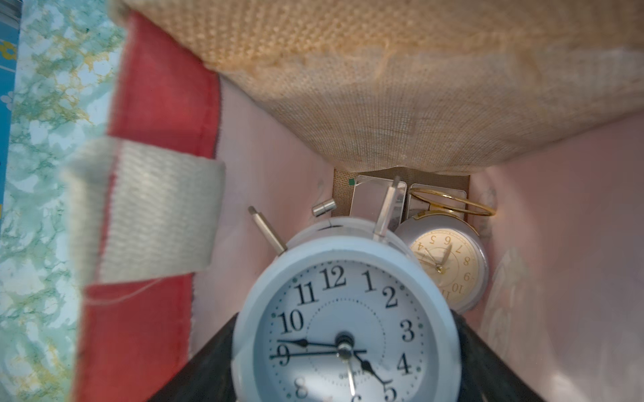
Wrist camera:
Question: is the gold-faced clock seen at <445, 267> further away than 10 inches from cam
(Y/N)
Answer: N

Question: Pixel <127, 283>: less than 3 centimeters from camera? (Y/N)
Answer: N

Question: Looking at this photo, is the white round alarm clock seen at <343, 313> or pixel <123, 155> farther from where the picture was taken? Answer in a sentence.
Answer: Between the white round alarm clock seen at <343, 313> and pixel <123, 155>, the more distant from the lens is the white round alarm clock seen at <343, 313>.

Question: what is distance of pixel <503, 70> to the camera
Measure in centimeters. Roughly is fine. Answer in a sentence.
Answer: The estimated depth of pixel <503, 70> from the camera is 7 centimeters.

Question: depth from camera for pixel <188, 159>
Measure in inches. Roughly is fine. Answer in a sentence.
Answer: The distance between the lens and pixel <188, 159> is 3 inches.

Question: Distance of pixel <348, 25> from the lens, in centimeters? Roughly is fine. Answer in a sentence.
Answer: The camera sees pixel <348, 25> at a depth of 6 centimeters.

